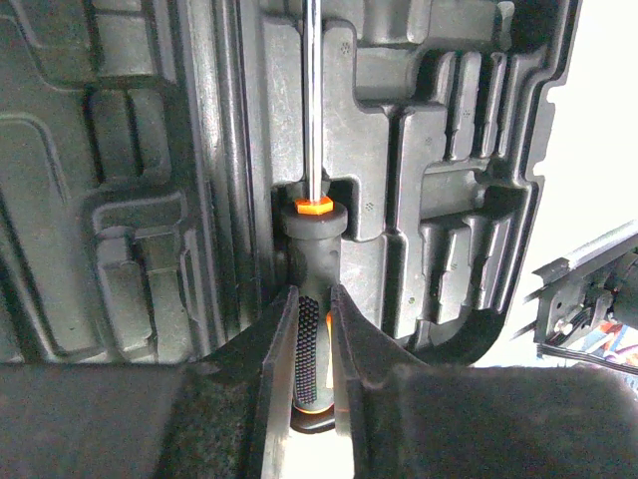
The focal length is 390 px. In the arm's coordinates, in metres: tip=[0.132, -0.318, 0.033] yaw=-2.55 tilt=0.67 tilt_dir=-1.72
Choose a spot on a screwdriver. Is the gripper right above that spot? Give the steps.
Screwdriver: at (315, 222)
Going straight down, the gripper lands at: (311, 293)
Offset right in the picture ~ -0.003 m
Offset up in the picture ~ 0.032 m
Picture right, in the arm's axes = (cos(yaw), sin(yaw)) = (cos(-2.55), sin(-2.55)) = (-0.830, -0.558)
Picture up, in the arm's axes = (-sin(yaw), cos(yaw)) = (0.558, -0.830)
Move = offset right * picture right + offset up * picture up = -0.003 * (-0.830, -0.558) + 0.032 * (0.558, -0.830) = (0.020, -0.025) m
Goal = tip + move = (0.132, -0.318) + (0.020, -0.025) = (0.152, -0.343) m
Length of the move = sqrt(0.020**2 + (-0.025)**2) = 0.032 m
Lined up (within 0.02 m)? 0.032 >= 0.02, so no
